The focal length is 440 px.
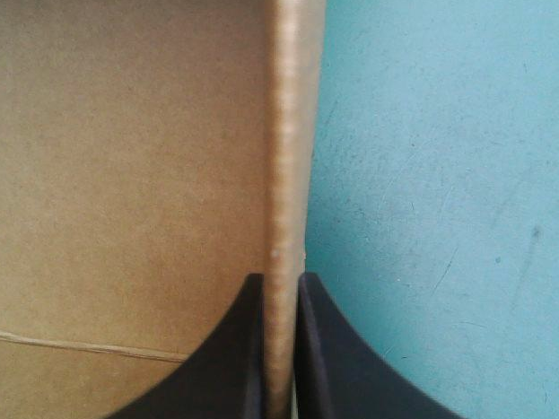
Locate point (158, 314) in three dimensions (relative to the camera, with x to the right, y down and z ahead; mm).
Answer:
(-52, 45, 192)

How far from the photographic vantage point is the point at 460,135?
0.382 meters

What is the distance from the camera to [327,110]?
1.347 ft

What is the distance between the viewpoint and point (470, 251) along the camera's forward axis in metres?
0.363

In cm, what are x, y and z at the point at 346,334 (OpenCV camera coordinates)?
(1.3, 2.5, 9.0)

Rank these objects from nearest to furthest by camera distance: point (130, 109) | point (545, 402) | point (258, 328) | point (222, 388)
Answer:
point (222, 388) → point (258, 328) → point (130, 109) → point (545, 402)

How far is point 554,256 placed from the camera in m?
0.351

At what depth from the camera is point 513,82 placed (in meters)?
0.382

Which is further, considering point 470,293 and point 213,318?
point 470,293

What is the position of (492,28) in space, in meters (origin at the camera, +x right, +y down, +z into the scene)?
(0.191, -0.163, 0.395)

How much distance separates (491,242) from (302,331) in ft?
1.033

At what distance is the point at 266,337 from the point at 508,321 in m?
0.319

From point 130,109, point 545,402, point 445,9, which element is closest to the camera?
point 130,109

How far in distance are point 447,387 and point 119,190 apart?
0.958ft

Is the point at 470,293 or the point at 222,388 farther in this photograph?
the point at 470,293

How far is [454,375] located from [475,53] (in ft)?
0.895

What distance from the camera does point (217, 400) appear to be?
66 mm

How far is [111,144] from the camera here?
0.566 ft

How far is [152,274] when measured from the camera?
188mm

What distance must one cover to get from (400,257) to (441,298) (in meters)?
0.044

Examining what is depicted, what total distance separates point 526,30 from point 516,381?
0.294 meters

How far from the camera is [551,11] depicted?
0.388 meters

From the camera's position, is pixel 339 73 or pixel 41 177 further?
pixel 339 73
